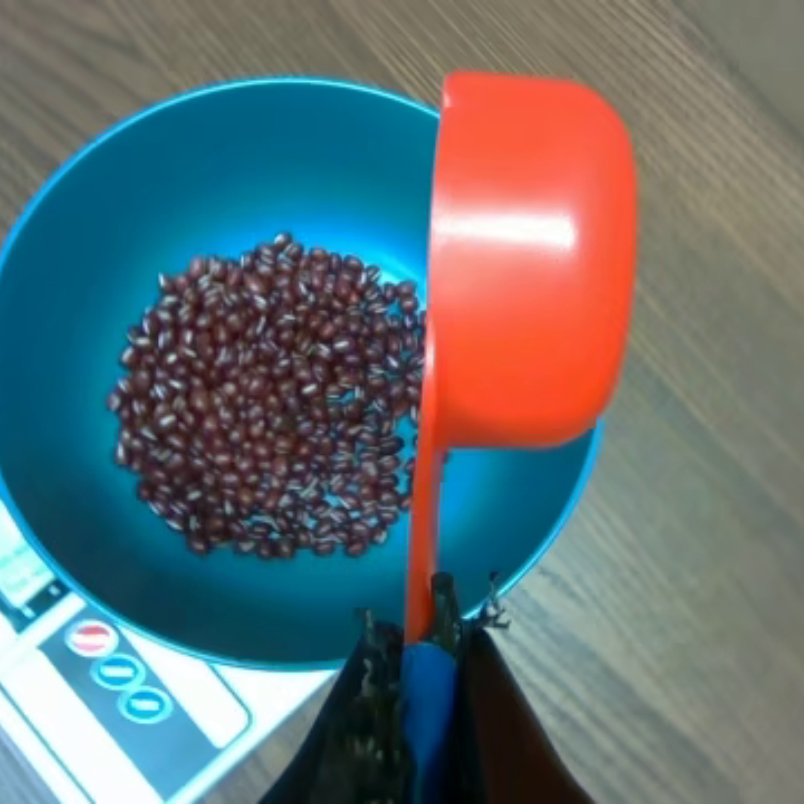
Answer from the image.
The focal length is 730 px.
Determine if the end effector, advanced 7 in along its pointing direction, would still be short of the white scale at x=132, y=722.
nope
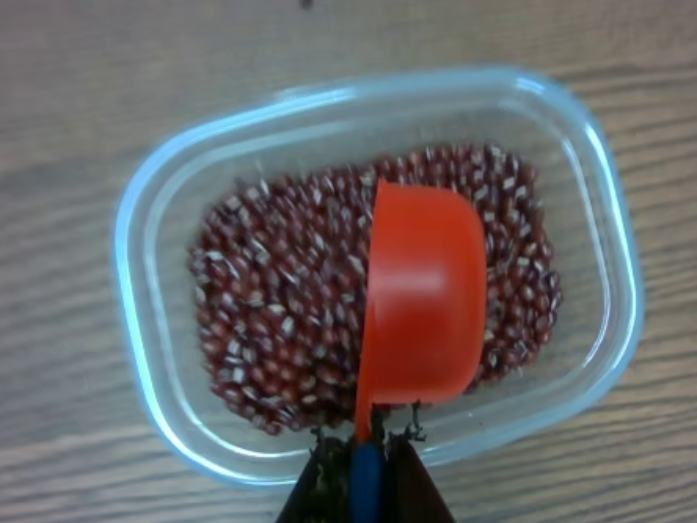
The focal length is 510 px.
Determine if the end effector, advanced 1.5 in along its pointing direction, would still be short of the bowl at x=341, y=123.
yep
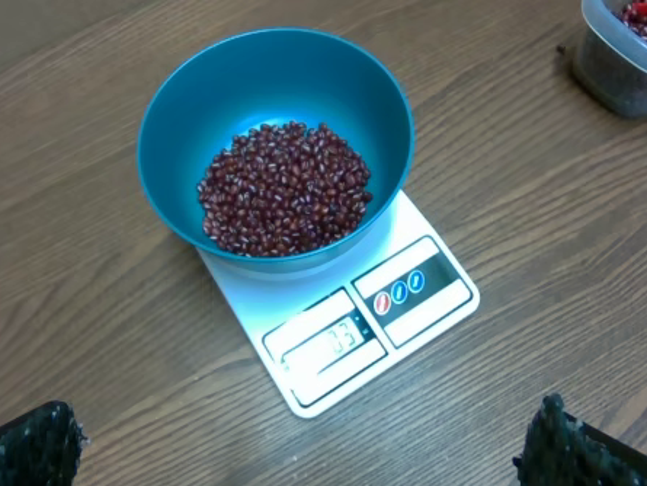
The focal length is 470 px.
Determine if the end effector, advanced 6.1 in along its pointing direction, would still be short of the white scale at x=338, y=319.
yep
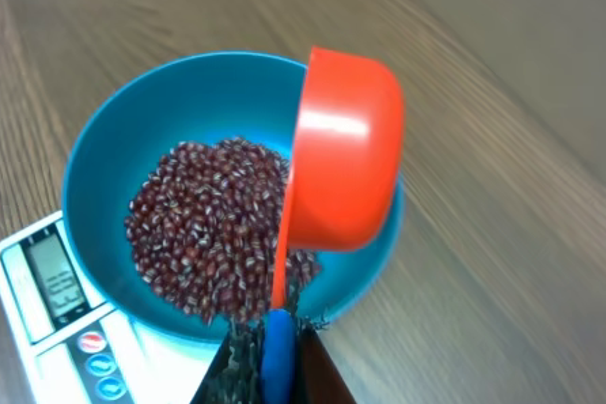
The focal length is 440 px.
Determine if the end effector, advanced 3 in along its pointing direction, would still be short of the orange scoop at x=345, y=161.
nope
